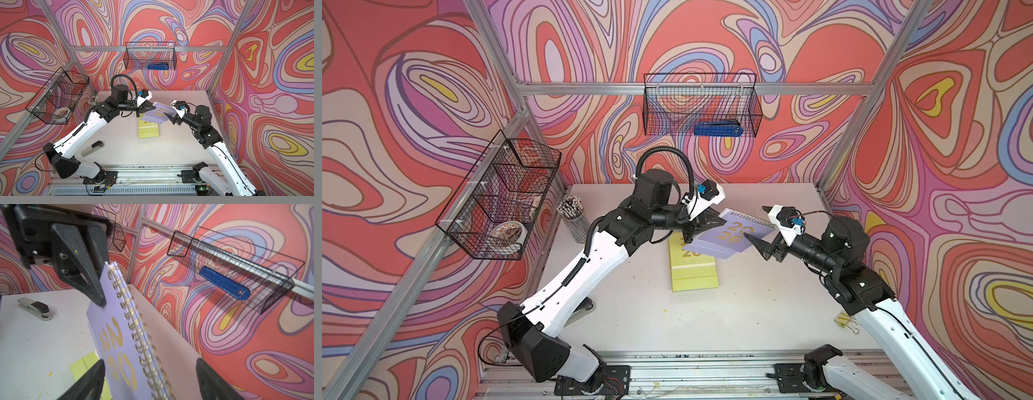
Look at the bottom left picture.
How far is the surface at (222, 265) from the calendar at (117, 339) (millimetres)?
approx 518 millimetres

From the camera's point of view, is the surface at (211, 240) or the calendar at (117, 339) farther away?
It's the surface at (211, 240).

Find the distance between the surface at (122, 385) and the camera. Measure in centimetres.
Roughly 14.1 centimetres.

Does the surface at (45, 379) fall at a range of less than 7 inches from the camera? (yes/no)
no

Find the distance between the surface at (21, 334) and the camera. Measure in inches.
Approximately 15.7 inches.

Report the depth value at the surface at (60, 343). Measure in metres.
0.418 metres.

